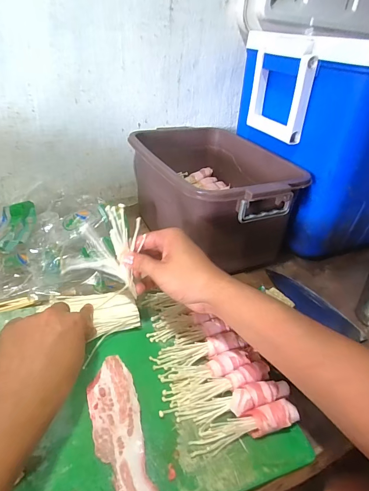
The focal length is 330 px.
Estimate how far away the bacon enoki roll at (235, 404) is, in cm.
36.6
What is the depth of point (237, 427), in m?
0.34
